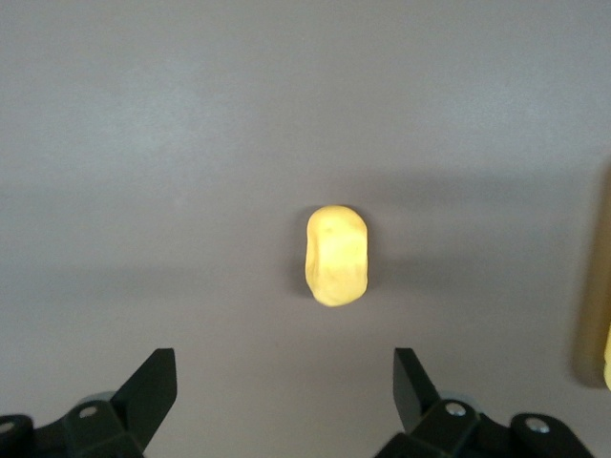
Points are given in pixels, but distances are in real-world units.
Please compute the straight-line distance between pixel 400,178 and pixel 398,346.
My estimate is 165 mm.
What's the range from the camera to pixel 390,211?
I'd say 345 mm.
Report the depth value at pixel 287,164.
Close to 338 mm.
depth of pixel 400,178
Its depth is about 340 mm.
How far away does pixel 592,226 sit from the point where this was shot?
Looks like 344 mm.
Tell me how far it is between pixel 244,127 and pixel 287,164.
roughly 50 mm
